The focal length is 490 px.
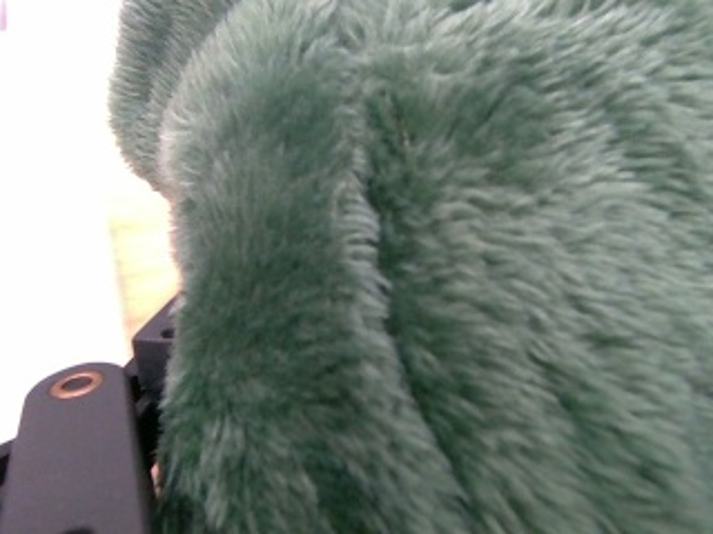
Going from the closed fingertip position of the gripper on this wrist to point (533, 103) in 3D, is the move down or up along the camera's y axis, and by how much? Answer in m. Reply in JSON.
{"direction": "up", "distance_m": 0.026}

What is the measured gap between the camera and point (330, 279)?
55 mm

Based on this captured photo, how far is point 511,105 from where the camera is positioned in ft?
0.179

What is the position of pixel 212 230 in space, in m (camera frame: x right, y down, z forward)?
(-0.018, -0.005, 0.063)

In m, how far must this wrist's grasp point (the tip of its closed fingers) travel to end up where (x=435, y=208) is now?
0.061

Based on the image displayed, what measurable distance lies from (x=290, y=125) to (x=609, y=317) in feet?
0.140

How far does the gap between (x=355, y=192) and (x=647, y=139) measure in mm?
34

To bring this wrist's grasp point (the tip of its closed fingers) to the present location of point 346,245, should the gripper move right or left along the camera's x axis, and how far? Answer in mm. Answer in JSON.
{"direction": "left", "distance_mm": 21}

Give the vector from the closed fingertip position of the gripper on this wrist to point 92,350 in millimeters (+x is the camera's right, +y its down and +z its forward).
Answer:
(-134, 29, 108)

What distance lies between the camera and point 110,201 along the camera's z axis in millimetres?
260

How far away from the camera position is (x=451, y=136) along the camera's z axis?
55mm

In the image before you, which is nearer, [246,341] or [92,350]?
[246,341]

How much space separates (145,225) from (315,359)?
0.222 m

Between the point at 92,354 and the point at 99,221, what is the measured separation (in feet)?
0.236

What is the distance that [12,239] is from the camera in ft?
0.824

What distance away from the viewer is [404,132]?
0.056m

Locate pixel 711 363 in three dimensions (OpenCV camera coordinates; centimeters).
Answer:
(3.9, 1.1, 4.9)

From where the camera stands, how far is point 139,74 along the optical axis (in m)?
0.089

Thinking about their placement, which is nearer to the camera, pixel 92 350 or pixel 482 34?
pixel 482 34

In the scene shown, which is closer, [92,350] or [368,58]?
[368,58]

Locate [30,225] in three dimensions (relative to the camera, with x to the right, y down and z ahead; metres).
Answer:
(-0.162, -0.021, 0.255)

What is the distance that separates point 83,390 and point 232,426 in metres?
0.032

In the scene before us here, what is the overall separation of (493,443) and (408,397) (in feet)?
0.033

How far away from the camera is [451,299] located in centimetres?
5.2

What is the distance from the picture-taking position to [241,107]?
0.063 m
